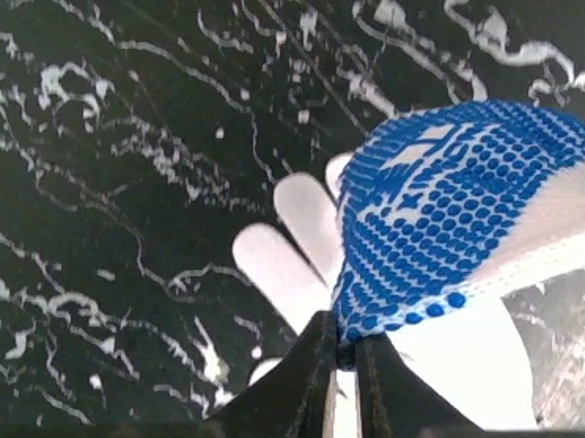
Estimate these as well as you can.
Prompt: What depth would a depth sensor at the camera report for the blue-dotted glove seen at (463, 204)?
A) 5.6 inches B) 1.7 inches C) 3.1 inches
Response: A) 5.6 inches

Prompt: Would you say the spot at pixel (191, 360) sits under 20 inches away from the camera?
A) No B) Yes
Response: B) Yes

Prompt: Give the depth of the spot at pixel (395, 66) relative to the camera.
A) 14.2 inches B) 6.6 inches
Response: A) 14.2 inches

